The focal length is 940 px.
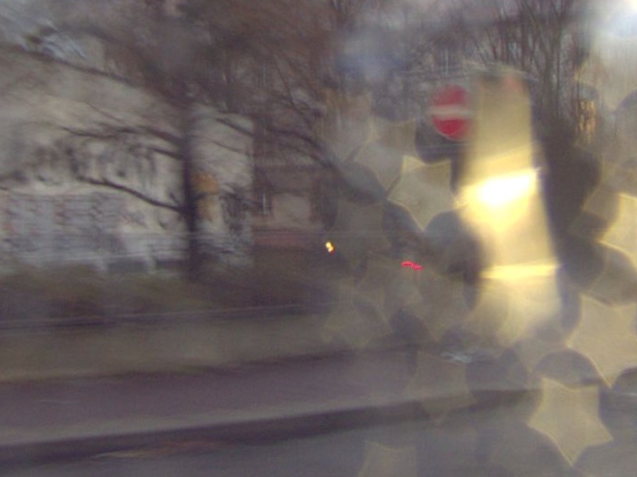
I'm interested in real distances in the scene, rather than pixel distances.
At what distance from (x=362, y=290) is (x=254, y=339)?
72.4 inches

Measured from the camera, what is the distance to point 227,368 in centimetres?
941

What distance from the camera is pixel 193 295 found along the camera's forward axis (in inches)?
426

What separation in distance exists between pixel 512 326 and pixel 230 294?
16.5 feet

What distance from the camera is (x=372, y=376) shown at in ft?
30.0

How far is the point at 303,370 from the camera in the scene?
9444 millimetres

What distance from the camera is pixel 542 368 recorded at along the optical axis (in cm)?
1083

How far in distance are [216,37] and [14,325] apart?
5020mm

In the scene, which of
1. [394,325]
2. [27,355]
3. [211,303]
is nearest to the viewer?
[27,355]

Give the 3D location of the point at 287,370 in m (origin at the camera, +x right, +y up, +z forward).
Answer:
(-0.33, -1.27, 9.45)

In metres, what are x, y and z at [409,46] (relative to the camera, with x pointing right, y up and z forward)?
(1.05, 2.20, 11.34)

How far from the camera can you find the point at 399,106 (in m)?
11.2

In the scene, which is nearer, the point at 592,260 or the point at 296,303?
the point at 296,303

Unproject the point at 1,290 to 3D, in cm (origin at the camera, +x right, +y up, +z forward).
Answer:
(-297, -48, 856)

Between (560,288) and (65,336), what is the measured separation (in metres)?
9.33

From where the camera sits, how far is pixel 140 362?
911 cm

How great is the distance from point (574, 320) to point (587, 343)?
201 centimetres

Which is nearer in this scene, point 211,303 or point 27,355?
point 27,355

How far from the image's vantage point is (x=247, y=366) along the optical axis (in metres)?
9.63

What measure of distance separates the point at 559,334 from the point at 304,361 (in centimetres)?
502

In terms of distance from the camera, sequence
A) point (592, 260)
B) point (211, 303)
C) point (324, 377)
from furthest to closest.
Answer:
point (592, 260)
point (211, 303)
point (324, 377)

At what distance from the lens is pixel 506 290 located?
13.7m

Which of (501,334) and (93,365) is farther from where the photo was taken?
(501,334)
